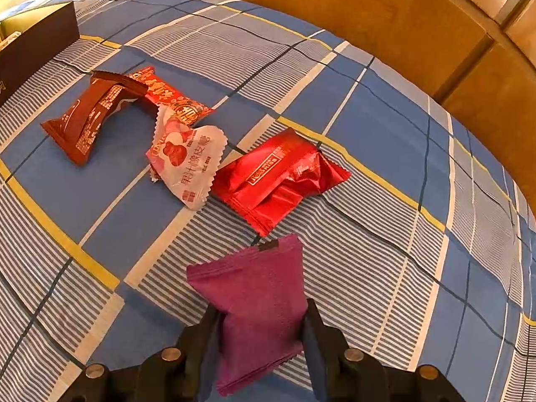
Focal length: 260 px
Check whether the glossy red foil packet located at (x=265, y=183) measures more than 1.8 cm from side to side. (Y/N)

Y.

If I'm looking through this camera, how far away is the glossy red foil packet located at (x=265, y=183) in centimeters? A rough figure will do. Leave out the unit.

14

